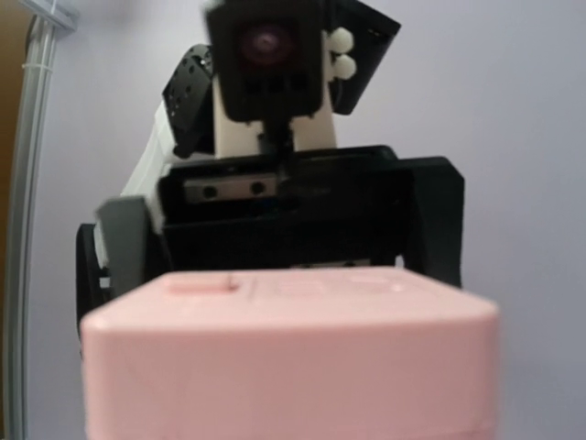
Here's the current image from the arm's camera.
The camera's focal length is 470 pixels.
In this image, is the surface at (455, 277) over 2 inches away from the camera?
Yes
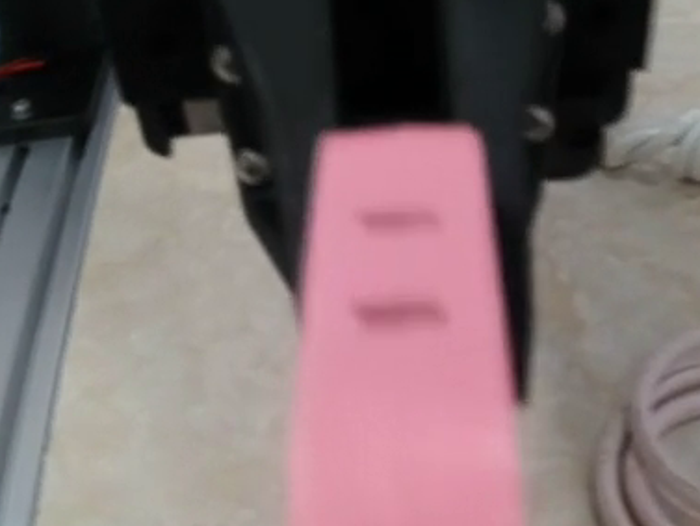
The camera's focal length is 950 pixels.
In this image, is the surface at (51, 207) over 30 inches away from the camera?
No
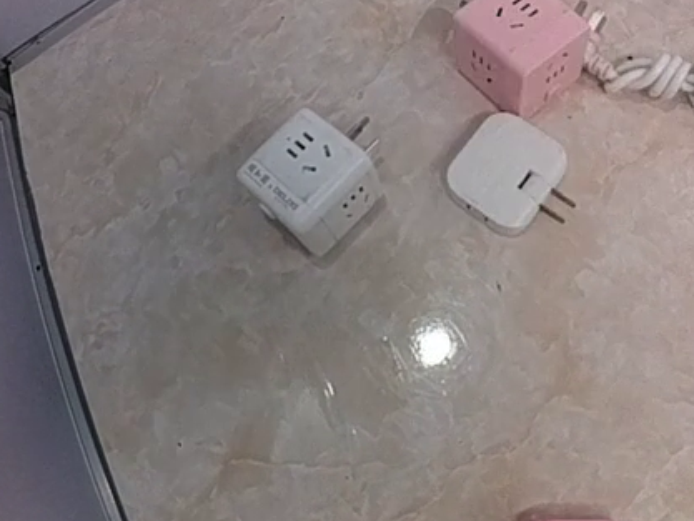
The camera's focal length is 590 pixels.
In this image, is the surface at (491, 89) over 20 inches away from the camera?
No
